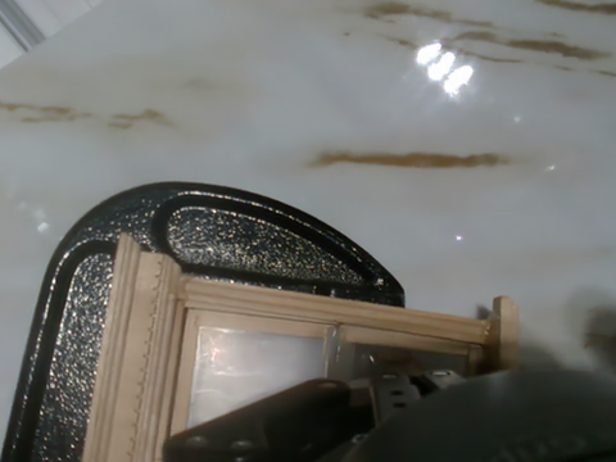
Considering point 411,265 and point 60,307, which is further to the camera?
point 411,265

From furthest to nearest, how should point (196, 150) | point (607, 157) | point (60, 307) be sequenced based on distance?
point (607, 157) > point (196, 150) > point (60, 307)

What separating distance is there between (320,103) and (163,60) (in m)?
0.072

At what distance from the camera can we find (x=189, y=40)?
0.260m

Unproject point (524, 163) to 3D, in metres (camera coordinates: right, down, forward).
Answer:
(0.098, -0.031, 0.268)

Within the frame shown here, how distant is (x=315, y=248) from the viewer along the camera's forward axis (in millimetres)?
231

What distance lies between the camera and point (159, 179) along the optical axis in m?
0.245

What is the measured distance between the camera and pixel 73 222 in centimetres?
23.7

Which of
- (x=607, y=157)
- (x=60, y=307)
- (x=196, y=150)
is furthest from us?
(x=607, y=157)

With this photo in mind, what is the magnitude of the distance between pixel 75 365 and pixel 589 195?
0.231 m

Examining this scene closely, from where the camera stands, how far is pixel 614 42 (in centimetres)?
28.7

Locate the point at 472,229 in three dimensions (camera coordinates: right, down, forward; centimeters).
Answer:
(7.3, -0.1, 25.8)

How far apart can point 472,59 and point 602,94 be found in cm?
6.4

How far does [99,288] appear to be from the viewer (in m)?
0.220

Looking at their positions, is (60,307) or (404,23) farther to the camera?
(404,23)

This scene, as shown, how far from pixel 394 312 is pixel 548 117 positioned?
12.9 cm

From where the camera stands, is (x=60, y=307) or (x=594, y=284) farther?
(x=594, y=284)

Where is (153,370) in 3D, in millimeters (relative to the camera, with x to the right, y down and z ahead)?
(-54, 49, 202)

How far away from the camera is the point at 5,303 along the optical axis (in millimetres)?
227

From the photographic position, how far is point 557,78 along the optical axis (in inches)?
10.99

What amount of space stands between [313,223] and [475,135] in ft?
0.301

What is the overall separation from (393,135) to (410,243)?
0.050 meters

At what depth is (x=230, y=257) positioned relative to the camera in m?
0.228
